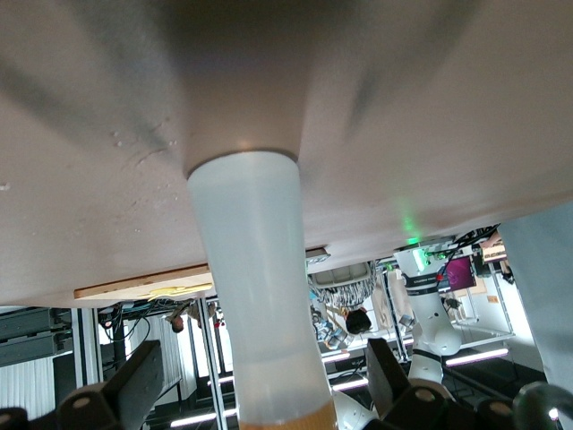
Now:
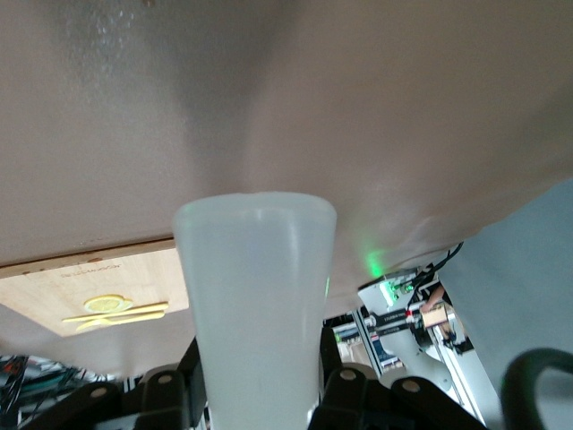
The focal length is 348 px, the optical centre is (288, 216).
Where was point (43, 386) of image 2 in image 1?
[138, 308]
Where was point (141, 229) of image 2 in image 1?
[176, 266]
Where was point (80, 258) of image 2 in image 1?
[138, 281]
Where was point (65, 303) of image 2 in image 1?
[136, 293]
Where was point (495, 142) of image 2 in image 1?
[487, 195]
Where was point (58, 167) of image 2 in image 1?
[109, 264]
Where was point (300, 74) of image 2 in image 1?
hidden
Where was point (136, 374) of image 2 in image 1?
[206, 296]
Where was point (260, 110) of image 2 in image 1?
hidden
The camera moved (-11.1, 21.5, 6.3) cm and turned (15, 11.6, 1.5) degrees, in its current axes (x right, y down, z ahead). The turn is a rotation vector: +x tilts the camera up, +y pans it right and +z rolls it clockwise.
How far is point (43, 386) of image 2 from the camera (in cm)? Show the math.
In image 1: (138, 308)
Lens distortion: small
Corrected for the turn = (138, 308) rotated by (-15, -11.6, -1.5) degrees = (22, 442)
Disparity in y = 442 − 386 = 56 px
Pixels from centre = 442 − 216 = 226 px
Depth = (focal length × move down − pixels from centre × move ahead) / disparity = (348 × 21.5 − 226 × 6.3) / 56 = (7482 − 1423.8) / 56 = 6058.2 / 56 = 108.2 cm
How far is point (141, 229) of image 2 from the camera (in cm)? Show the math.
In image 1: (176, 266)
Lens distortion: small
Corrected for the turn = (176, 266) rotated by (-15, -11.6, -1.5) degrees = (81, 380)
Disparity in y = 380 − 229 = 151 px
Pixels from centre = 380 − 216 = 164 px
Depth = (focal length × move down − pixels from centre × move ahead) / disparity = (348 × 21.5 − 164 × 6.3) / 151 = (7482 − 1033.2) / 151 = 6448.8 / 151 = 42.7 cm
